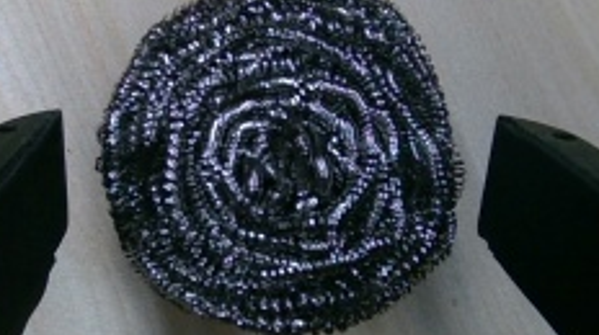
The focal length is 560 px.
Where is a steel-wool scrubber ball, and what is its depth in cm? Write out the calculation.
Pixel: (282, 168)
Endpoints: (112, 205), (445, 113)
Span in the image = √((445 − 112)² + (205 − 113)²) = 345 px
Physical span ≈ 5.3 cm
Depth = focal length × physical span ÷ span in the image = 560 × 5.3 ÷ 345 = 8.6 cm
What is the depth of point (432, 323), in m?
0.116
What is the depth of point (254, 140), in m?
0.082
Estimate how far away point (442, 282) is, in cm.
11.7
